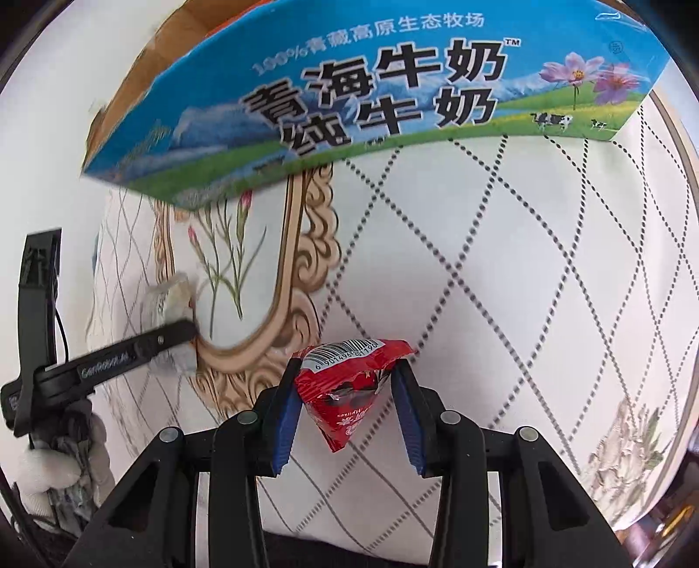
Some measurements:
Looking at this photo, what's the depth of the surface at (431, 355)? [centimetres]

About 13.2 cm.

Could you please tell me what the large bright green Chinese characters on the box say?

The large characters on the box are black with white outlines, not bright green, and they read 青海牛奶 纯牛奶.

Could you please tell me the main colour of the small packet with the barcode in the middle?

Red

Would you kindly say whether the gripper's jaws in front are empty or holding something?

Holding something

